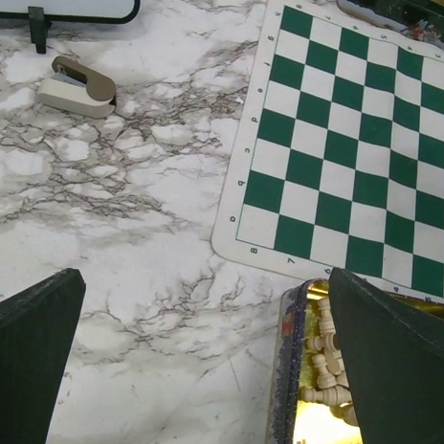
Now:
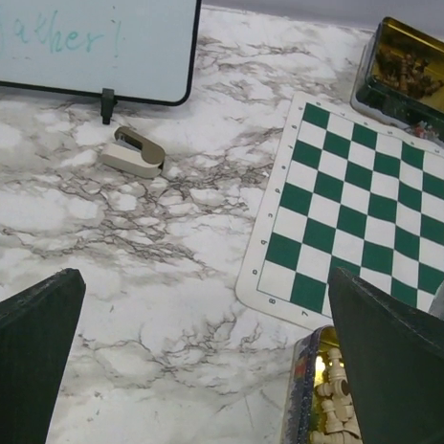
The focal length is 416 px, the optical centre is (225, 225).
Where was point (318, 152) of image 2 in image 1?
[300, 68]
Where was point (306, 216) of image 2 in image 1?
[289, 148]
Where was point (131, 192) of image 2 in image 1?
[81, 137]
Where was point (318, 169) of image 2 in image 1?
[300, 89]
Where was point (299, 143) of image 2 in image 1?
[277, 58]
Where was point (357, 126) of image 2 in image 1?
[345, 32]
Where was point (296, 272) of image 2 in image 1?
[279, 214]
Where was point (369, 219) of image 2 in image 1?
[361, 145]
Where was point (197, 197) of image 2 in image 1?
[160, 136]
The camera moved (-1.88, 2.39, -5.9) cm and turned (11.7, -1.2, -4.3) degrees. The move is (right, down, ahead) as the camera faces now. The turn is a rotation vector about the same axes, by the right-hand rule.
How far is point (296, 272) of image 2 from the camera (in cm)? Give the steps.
Same point in image 1: (279, 214)
Lens distortion: small
Corrected for the turn = (279, 214) rotated by (-11.7, 1.2, 4.3) degrees = (286, 304)
Shift in y = 304 - 272 = 32 px
Pixels from centre = 304 - 225 = 79 px
Depth = (focal length × move down - pixels from centre × move ahead) / shift = (416 × 2.39 - 79 × (-5.9)) / 32 = (994.24 - (-466.1)) / 32 = 1460.34 / 32 = 45.6 cm
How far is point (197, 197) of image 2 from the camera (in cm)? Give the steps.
Same point in image 1: (160, 136)
Lens distortion: small
Corrected for the turn = (160, 136) rotated by (-11.7, 1.2, 4.3) degrees = (174, 218)
Shift in x = 174 - 197 = -23 px
Pixels from centre = 174 - 225 = -51 px
Depth = (focal length × move right - pixels from centre × move ahead) / shift = (416 × (-1.88) - (-51) × (-5.9)) / (-23) = (-782.08 - 300.9) / (-23) = -1082.98 / (-23) = 47.1 cm
